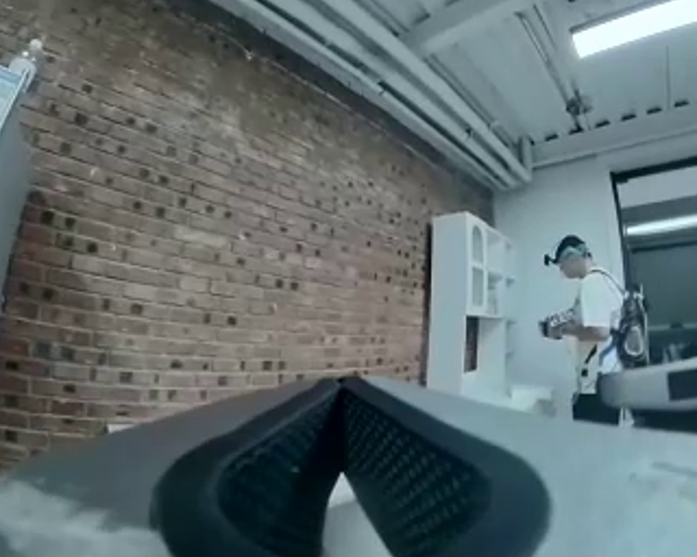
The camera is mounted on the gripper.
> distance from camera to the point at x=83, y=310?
approx. 86 centimeters
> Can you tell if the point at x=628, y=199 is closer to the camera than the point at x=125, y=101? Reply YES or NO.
NO
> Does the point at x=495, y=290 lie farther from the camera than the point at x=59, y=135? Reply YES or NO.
YES
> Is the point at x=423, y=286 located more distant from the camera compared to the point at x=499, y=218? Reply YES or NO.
NO
